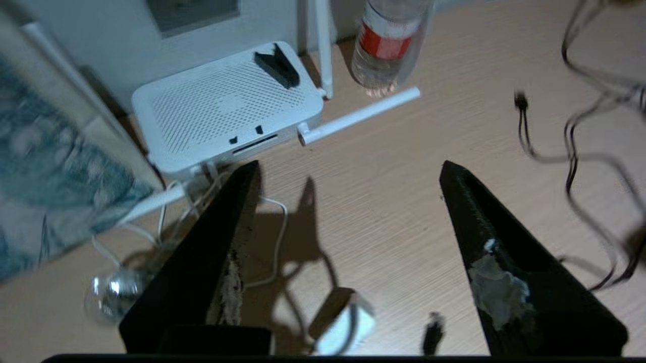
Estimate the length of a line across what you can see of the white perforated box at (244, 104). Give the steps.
Real span ≈ 20.6 cm
Edge pixels: (144, 137), (312, 82)
Span in the image = √((312 − 144)² + (137 − 82)²) = 177 px
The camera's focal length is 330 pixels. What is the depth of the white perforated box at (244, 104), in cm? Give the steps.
Depth = focal length × real span ÷ span in the image = 330 × 20.6 ÷ 177 = 38.4 cm
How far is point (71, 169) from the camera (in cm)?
26.2
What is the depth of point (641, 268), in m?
0.377
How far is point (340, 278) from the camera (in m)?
0.362
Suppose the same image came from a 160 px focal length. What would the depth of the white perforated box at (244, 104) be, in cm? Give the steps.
Depth = focal length × real span ÷ span in the image = 160 × 20.6 ÷ 177 = 18.6 cm
